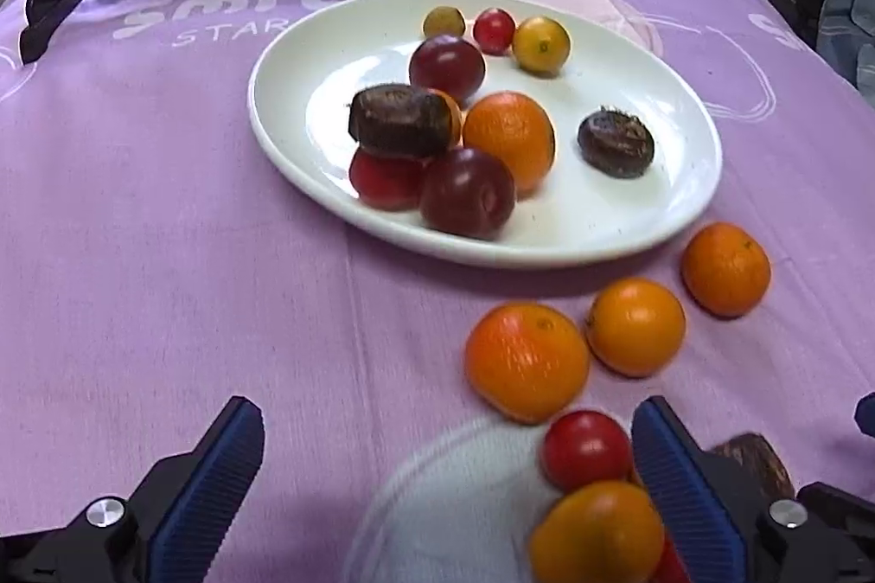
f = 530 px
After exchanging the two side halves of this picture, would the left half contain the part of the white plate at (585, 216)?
Yes
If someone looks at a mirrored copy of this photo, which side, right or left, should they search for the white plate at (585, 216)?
Left
